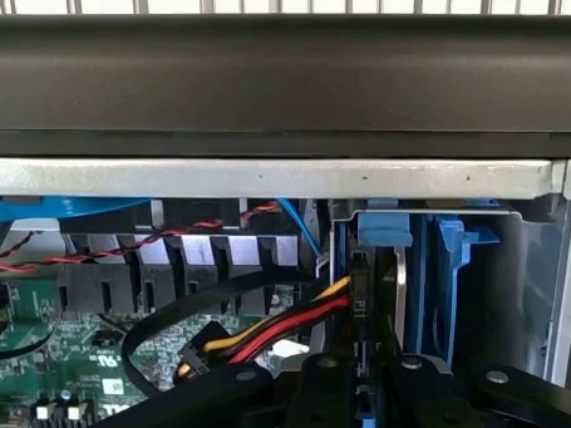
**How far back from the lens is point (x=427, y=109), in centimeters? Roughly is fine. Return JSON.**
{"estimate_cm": 13}

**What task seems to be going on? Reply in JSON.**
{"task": "working on the cables or parts inside an open computer case"}

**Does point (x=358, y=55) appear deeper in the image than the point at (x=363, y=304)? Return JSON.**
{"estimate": false}

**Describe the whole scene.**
An open computer case fills the view, with a dark panel and a silver metal edge running across the top. A green circuit board and red, black, yellow and blue cables are on the left and in the middle, while blue plastic parts sit in a metal bay on the right. Dark gripper parts with screws reach in from the bottom.

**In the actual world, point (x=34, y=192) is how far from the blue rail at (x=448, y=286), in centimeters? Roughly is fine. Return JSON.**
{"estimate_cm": 14}

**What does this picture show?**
It shows the inside of an open computer case, with a green circuit board, cables and blue plastic parts, and a dark gripper at the bottom edge.

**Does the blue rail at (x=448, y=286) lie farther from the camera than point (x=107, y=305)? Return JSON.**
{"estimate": false}

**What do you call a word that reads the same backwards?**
A palindrome

